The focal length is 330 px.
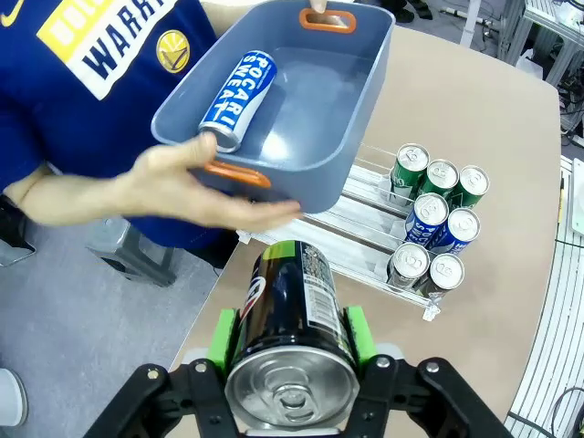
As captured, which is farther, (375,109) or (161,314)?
(161,314)

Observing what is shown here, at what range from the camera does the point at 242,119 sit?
359 mm

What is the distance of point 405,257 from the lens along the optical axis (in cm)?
44.5

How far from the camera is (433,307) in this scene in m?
0.51

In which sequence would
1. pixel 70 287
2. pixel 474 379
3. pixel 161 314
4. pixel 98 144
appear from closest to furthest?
pixel 98 144
pixel 474 379
pixel 161 314
pixel 70 287

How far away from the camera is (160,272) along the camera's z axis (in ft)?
4.71

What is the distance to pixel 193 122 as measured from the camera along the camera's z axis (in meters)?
0.37

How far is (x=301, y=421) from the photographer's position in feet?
0.36

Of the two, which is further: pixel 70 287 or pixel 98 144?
pixel 70 287

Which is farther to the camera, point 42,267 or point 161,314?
point 42,267

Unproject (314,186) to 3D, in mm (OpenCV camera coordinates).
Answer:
(19, -31, 293)

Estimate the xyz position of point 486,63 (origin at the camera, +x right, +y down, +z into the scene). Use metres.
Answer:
(0.535, -0.437, 0.727)

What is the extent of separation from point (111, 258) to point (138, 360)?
537mm

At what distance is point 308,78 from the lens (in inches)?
17.00

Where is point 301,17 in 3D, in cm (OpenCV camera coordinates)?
(1.1, -28.3, 39.8)

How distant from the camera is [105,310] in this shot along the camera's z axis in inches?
59.58

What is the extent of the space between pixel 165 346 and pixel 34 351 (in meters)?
1.00

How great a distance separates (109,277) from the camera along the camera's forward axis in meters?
1.59

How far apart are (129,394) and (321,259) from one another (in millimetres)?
124

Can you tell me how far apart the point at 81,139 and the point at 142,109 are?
0.09 metres

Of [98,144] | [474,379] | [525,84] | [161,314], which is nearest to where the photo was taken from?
[98,144]

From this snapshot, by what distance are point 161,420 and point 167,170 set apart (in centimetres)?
22.2

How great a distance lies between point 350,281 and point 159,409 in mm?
500
